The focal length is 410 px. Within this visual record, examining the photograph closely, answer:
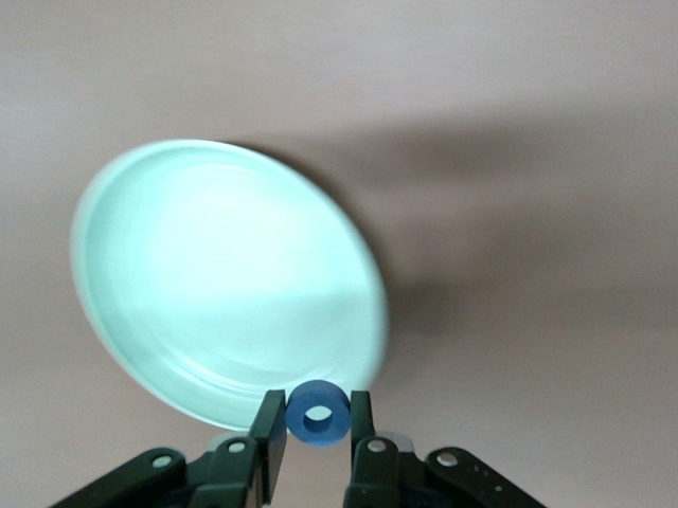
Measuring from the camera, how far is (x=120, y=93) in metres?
0.234

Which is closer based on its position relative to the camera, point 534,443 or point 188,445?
point 534,443

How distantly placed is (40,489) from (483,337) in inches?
18.22

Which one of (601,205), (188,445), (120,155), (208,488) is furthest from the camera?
(188,445)

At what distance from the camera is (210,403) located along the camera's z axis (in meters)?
0.289

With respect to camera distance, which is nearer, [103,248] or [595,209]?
[595,209]

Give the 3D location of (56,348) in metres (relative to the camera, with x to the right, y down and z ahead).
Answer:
(-0.230, 0.073, 0.328)

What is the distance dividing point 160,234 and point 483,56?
0.208 metres

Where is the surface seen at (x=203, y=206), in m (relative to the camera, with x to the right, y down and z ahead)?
(-0.082, -0.031, 0.244)

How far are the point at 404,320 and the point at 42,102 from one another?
0.256 m

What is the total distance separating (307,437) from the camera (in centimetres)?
15.2

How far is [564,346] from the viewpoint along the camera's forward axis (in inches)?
9.35

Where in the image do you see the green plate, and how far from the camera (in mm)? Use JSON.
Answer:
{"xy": [213, 275], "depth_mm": 263}

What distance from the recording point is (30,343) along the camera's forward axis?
33.2 centimetres

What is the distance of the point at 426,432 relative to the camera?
28.2cm

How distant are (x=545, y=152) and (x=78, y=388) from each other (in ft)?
1.264

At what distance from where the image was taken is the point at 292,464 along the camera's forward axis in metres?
0.322

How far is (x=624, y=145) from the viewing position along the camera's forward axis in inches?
7.58
